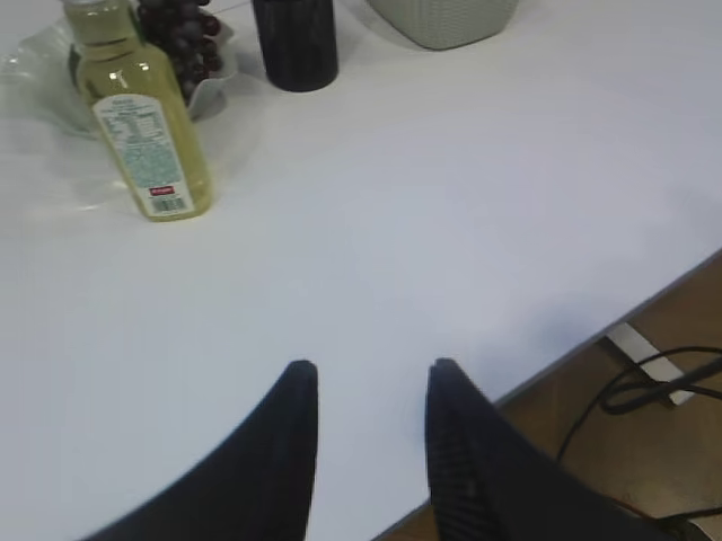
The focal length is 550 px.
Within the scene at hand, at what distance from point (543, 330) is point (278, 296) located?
0.644 feet

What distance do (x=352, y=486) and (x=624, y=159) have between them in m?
0.38

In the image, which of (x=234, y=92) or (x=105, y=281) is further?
(x=234, y=92)

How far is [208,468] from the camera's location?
7.8cm

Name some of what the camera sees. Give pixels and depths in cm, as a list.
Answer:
- bottle (147,135): 39.9 cm

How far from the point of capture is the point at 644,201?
47.8 centimetres

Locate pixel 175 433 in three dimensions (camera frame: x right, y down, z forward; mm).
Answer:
(-119, 116, 356)

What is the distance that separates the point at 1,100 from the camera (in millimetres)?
556

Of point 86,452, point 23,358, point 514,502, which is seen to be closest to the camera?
point 514,502

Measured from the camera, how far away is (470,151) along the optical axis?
0.52 metres

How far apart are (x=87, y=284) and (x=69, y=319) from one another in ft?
0.10

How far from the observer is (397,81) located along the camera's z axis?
59.8 cm

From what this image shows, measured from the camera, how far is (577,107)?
1.844ft

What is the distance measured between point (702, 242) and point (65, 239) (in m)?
0.52

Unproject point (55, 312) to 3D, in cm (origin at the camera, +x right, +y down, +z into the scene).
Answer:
(-22.7, 4.6, 41.6)

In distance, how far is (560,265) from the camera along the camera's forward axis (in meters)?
0.44

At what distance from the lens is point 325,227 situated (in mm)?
466
